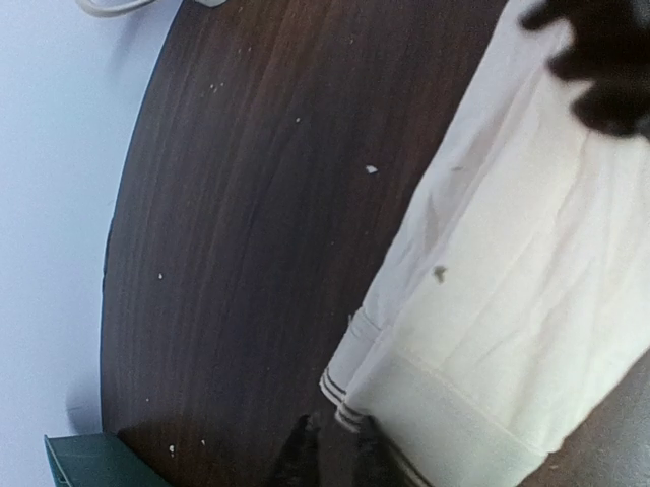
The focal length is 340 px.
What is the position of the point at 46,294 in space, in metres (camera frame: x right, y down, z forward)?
(-0.296, 0.042, 0.263)

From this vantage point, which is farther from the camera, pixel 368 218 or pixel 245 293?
pixel 245 293

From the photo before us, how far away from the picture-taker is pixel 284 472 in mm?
63

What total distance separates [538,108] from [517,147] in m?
0.018

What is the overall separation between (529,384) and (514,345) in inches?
0.57

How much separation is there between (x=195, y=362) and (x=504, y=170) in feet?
0.659

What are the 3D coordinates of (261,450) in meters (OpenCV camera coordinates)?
(-0.040, 0.109, 0.164)

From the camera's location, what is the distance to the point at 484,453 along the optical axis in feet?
0.332

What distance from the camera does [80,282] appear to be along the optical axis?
293 mm

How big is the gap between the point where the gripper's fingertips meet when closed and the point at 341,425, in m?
0.050

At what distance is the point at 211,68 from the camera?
21.9 cm

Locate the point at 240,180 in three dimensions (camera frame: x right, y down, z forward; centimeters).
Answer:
(-5.3, -4.2, 18.5)

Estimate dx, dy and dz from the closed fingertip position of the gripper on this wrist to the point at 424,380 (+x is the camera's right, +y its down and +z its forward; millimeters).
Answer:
(32, -6, 25)

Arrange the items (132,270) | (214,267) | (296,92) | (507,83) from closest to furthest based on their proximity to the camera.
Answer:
(507,83) → (296,92) → (214,267) → (132,270)

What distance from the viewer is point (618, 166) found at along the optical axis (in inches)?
3.34

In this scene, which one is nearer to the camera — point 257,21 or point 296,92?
point 296,92

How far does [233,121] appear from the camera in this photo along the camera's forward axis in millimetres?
195

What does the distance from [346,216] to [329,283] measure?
1.16 inches

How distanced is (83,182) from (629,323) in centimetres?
40.5

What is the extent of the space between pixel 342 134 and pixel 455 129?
0.052m

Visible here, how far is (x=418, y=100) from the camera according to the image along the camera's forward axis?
12.8 cm

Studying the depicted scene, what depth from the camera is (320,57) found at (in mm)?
159

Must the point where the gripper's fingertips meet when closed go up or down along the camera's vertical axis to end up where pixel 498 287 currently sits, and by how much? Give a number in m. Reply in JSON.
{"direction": "up", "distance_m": 0.042}

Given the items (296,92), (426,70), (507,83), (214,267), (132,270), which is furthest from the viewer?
(132,270)

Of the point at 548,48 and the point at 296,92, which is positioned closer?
the point at 548,48

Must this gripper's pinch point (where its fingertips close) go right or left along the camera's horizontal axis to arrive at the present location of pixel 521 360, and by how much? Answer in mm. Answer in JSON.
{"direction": "right", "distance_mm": 61}

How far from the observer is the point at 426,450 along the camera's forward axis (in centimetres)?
11.4
